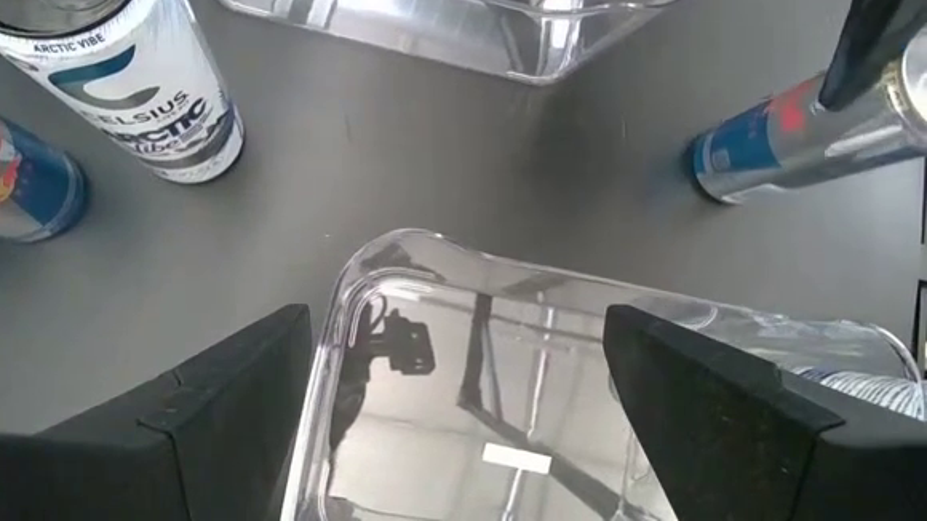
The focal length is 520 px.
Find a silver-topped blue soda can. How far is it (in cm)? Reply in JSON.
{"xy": [790, 144], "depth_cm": 26.2}
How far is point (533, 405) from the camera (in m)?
0.301
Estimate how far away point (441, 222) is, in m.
0.306
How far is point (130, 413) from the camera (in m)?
0.061
